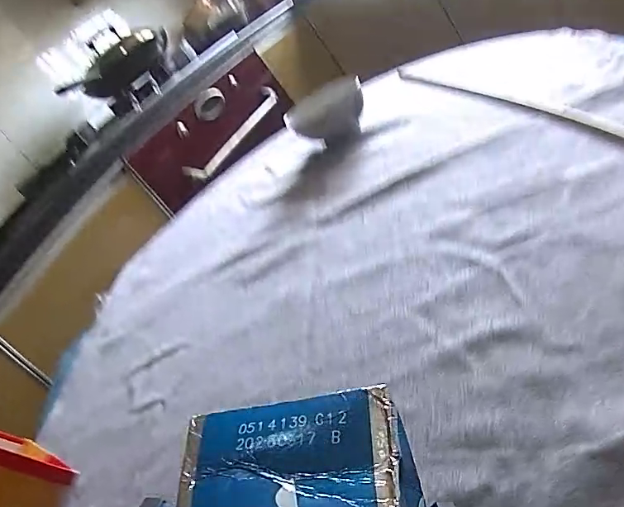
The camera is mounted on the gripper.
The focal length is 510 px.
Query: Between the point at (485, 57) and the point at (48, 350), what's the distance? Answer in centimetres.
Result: 80.6
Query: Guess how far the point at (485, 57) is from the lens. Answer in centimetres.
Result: 64.8
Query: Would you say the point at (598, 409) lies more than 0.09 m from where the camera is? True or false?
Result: True.
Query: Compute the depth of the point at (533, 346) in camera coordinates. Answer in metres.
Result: 0.257
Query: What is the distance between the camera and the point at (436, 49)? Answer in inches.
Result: 59.6
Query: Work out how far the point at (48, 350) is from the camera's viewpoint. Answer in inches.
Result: 29.6
